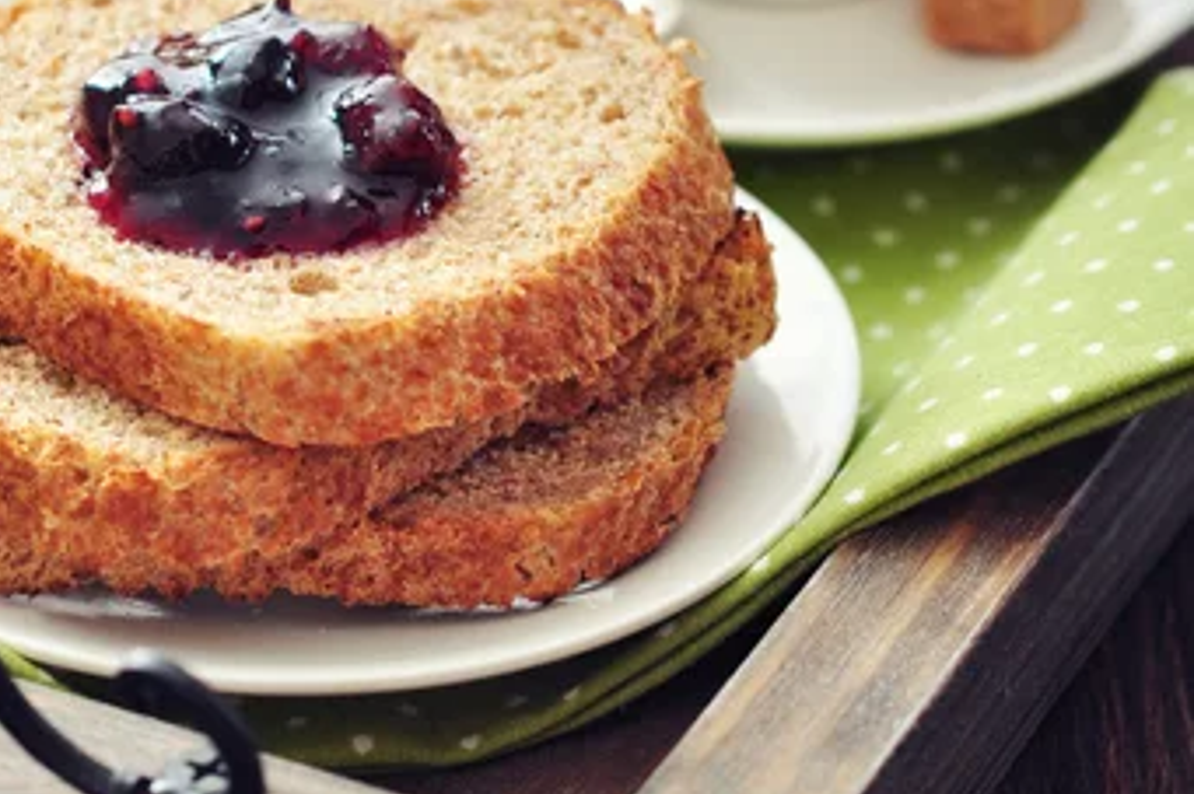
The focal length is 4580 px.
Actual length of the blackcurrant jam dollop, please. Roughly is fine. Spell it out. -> Forty-five millimetres.
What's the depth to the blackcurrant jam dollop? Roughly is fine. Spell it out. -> Five hundred forty-four millimetres.
